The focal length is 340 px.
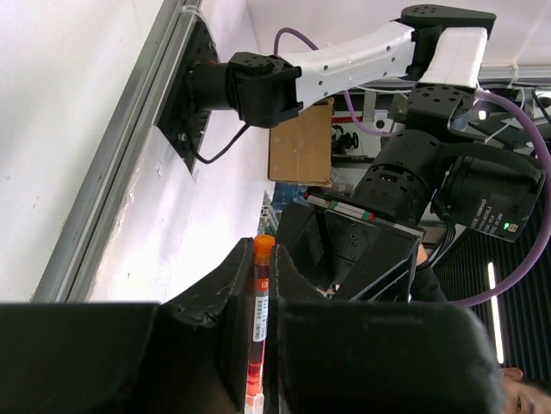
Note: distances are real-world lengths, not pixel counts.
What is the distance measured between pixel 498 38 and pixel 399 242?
0.668m

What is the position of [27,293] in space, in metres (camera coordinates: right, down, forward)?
(-0.191, 0.064, 0.258)

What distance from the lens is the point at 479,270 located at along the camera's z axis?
3.974 metres

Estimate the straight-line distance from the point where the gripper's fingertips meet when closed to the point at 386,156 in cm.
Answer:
17.1

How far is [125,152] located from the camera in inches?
14.25

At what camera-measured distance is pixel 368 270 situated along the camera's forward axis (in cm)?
19.0

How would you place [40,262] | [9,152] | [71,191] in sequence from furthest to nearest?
[71,191] > [40,262] > [9,152]

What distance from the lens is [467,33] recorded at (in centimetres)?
42.8

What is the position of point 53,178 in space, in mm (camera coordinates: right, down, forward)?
(-181, -25, 274)

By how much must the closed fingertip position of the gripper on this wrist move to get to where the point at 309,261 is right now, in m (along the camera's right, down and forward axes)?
(0.030, 0.020, 0.089)

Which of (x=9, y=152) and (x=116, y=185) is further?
(x=116, y=185)

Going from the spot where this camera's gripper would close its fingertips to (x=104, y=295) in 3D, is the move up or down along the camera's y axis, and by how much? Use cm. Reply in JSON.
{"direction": "down", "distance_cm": 6.7}

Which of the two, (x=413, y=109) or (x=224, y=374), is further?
(x=413, y=109)

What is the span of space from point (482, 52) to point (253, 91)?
278 millimetres

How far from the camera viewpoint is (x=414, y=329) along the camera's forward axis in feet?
0.107

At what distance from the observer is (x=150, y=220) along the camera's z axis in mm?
403

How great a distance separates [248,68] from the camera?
0.406 metres

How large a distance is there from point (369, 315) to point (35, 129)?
30.2 cm

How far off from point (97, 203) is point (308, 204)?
0.214 m

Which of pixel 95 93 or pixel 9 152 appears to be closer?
pixel 9 152

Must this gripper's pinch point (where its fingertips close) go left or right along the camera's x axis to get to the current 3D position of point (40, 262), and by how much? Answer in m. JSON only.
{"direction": "left", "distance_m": 0.182}

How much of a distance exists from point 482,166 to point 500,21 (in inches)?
21.60

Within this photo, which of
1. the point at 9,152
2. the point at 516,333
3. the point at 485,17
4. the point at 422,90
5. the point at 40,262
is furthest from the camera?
the point at 516,333

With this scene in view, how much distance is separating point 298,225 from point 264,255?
0.316 ft

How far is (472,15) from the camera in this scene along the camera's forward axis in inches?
17.51

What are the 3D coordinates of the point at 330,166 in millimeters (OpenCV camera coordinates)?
(141, -114, 877)

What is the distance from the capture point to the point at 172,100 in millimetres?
421
